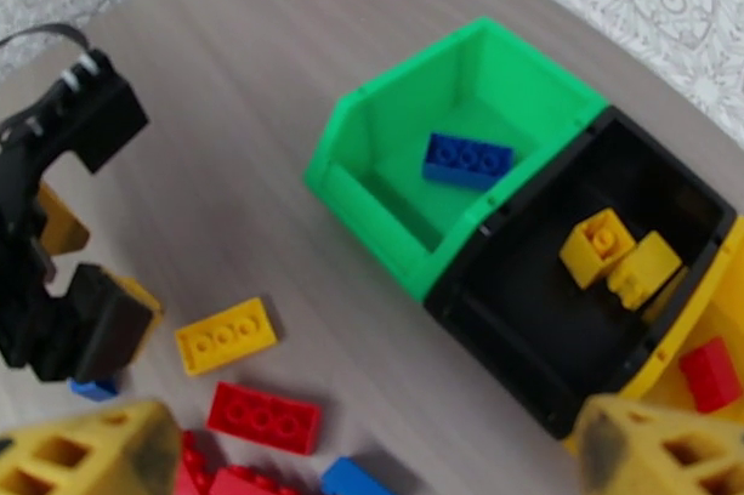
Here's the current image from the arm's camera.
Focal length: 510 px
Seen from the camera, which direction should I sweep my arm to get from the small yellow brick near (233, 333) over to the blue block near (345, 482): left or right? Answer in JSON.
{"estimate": "right"}
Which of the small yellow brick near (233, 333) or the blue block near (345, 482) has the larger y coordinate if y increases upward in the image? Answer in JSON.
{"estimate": "the small yellow brick"}
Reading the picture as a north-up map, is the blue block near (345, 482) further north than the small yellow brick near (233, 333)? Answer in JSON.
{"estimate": "no"}
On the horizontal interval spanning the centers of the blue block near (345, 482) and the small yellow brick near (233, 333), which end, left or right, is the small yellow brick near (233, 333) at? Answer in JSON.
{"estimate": "left"}
